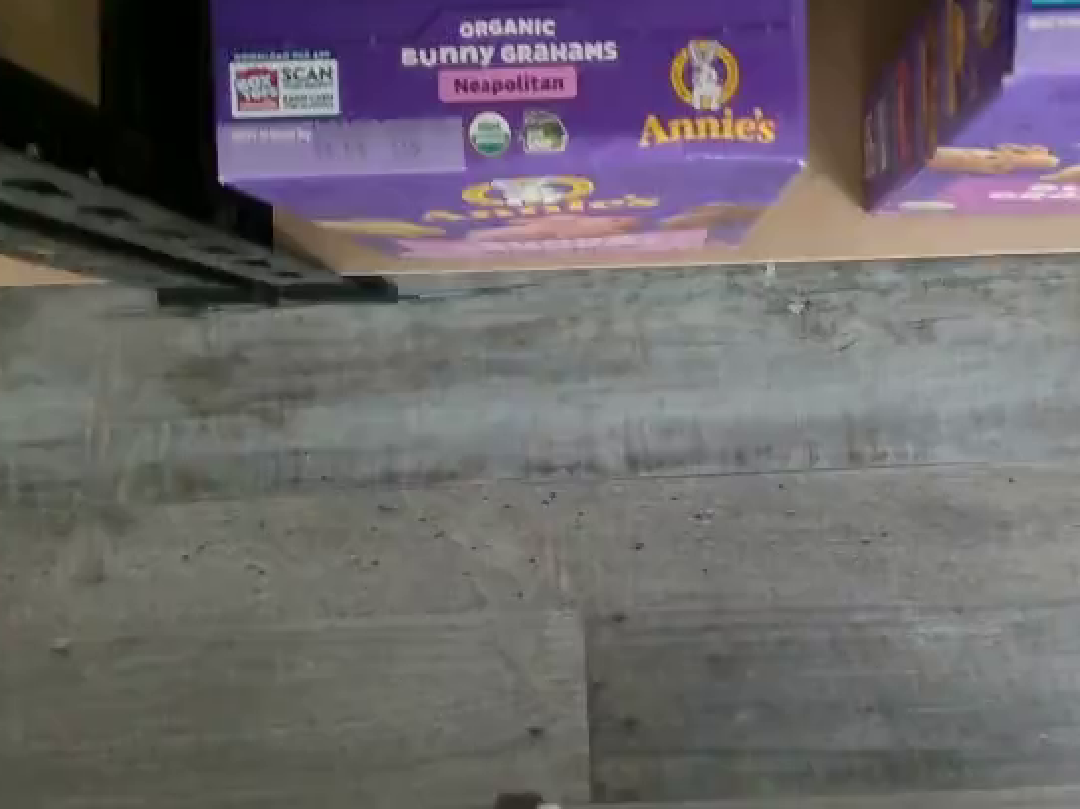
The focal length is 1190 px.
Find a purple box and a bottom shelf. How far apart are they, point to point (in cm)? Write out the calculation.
Purple box: at (508, 70), depth ≈ 27.4 cm
Bottom shelf: at (829, 221), depth ≈ 47.6 cm
Gap in the image plane ≈ 10.7 cm
Depth gap = 47.6 − 27.4 = 20.2 cm
Straight-line distance = √(gap in the image plane² + depth gap²) = √(10.7² + 20.2²) = 22.9 cm
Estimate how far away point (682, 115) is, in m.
0.273
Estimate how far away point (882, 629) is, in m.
0.533
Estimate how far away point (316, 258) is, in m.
0.473
